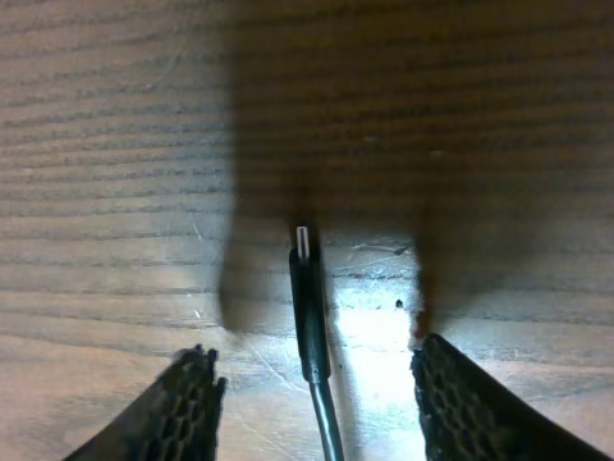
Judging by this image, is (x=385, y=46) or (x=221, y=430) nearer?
(x=385, y=46)

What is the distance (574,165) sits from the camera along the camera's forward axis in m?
0.075

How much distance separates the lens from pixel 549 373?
9.6cm

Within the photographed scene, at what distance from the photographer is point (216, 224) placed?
9.2 cm

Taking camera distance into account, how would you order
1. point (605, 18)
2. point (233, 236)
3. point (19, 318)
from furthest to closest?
1. point (19, 318)
2. point (233, 236)
3. point (605, 18)

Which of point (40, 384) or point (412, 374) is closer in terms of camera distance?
point (412, 374)

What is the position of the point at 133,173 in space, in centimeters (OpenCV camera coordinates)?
(-3.8, -1.2, 9.0)

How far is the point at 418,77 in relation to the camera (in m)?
0.073

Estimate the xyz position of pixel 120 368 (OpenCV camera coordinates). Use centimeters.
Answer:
(-5.3, 3.9, 11.8)

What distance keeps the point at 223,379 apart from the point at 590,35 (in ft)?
0.359

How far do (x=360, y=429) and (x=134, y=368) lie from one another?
2.56 inches

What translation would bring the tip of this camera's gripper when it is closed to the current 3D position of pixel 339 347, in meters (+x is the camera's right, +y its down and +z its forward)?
(0.009, -0.006, 0.007)

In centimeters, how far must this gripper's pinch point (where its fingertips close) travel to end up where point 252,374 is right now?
2.1

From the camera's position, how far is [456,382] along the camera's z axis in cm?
7.6

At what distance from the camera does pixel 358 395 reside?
108mm

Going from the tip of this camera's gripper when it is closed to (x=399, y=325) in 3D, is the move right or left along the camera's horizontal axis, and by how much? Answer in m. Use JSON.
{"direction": "right", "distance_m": 0.023}

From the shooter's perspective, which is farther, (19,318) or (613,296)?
(19,318)

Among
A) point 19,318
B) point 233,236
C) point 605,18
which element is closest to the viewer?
point 605,18

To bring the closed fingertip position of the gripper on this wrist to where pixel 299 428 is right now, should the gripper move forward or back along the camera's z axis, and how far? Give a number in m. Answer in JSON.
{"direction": "forward", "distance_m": 0.022}

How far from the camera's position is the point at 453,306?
92 mm

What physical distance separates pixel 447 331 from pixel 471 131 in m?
0.045

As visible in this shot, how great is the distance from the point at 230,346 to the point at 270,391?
1.7 centimetres

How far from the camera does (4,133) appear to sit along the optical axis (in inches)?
3.56

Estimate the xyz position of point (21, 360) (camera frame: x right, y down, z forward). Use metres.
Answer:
(-0.086, 0.039, 0.123)

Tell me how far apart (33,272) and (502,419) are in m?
0.111

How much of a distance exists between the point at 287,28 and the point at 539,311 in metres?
0.077

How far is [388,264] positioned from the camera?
0.090m
